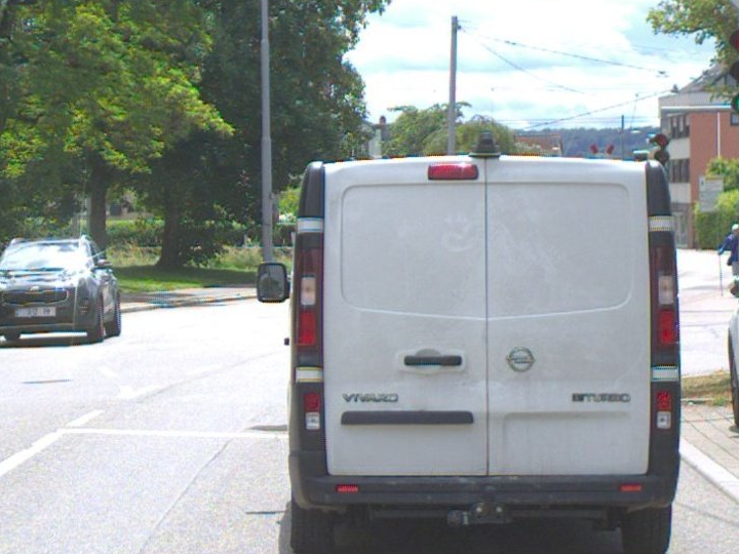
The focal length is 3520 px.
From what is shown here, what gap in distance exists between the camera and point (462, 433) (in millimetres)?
16138

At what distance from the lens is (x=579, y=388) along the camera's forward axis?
53.1ft

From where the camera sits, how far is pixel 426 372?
1608 centimetres

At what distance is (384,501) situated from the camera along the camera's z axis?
53.0ft

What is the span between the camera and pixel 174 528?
1857 cm

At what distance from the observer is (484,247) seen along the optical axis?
1620cm

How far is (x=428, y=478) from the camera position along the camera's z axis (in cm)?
1617
